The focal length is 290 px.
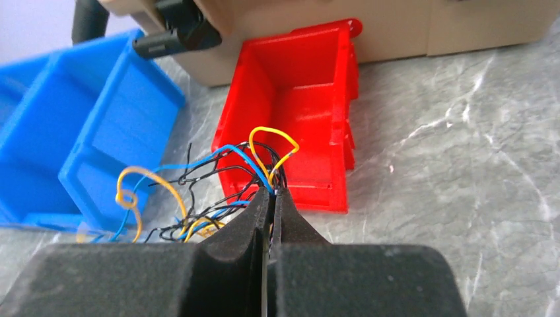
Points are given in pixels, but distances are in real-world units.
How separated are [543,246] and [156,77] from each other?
43.9cm

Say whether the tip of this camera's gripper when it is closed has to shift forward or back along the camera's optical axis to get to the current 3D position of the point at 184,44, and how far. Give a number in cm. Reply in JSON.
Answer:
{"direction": "forward", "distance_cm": 9.4}

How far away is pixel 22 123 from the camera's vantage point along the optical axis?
352 mm

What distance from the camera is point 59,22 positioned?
0.597 metres

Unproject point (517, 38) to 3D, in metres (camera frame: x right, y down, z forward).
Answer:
(0.230, -0.118, 0.281)

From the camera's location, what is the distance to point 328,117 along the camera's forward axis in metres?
0.330

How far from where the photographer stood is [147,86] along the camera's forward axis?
37.0 centimetres

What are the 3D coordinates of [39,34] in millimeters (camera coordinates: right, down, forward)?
(-535, -268, 618)

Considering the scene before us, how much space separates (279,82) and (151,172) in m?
0.204

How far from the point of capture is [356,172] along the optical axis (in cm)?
29.0

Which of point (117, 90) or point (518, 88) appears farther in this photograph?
point (117, 90)

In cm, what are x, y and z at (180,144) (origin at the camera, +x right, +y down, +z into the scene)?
(-14.4, -1.7, 39.5)

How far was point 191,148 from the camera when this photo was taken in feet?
1.262

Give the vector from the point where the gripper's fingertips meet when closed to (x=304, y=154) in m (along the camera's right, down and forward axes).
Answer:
(0.027, -0.022, 0.169)

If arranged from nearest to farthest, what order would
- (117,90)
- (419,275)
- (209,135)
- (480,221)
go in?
(419,275) < (480,221) < (117,90) < (209,135)

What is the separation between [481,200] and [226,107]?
0.245m

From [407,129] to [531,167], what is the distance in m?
0.106

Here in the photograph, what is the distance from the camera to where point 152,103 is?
0.378m

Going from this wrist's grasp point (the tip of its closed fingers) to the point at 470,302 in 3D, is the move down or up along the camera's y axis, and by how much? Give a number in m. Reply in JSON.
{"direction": "down", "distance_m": 0.090}

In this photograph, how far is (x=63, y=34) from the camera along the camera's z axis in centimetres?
61.9

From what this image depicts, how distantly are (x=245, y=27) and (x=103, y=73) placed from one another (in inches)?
9.93

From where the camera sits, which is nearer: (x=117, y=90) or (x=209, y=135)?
(x=117, y=90)

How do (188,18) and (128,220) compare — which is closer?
(188,18)

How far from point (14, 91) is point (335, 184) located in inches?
21.87

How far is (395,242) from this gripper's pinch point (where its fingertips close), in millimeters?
153

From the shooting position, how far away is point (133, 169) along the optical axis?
1.124 ft

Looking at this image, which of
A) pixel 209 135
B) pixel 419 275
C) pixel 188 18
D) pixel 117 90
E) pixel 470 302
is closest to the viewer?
pixel 419 275
